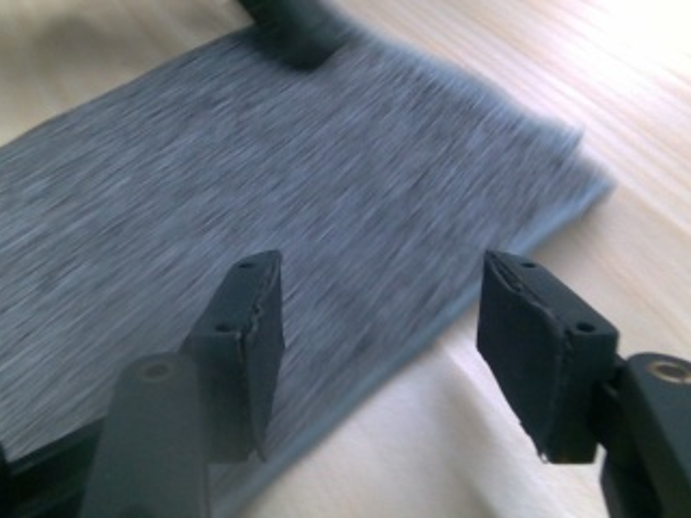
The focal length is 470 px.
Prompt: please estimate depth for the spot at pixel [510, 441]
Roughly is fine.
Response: 12 centimetres

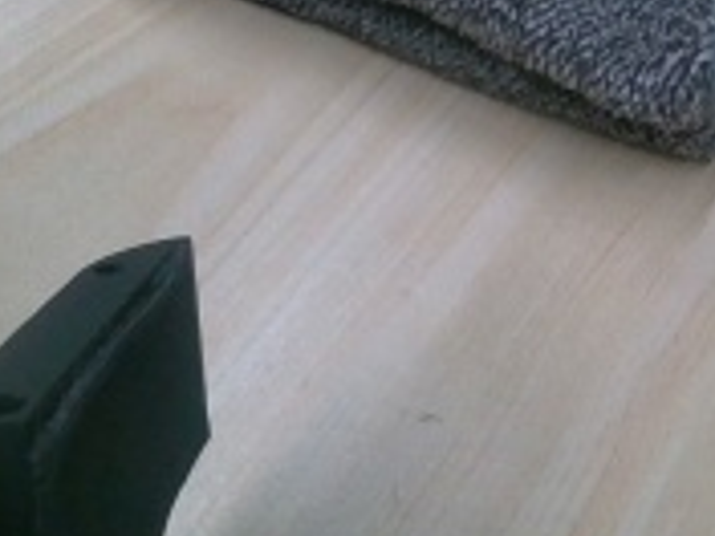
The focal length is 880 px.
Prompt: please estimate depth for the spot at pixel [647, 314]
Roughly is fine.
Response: 16 centimetres

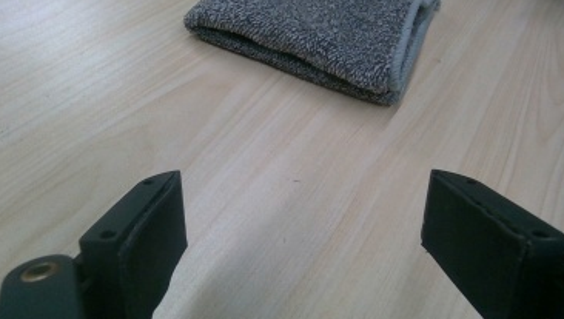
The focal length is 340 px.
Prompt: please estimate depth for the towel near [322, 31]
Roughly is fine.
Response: 19 centimetres

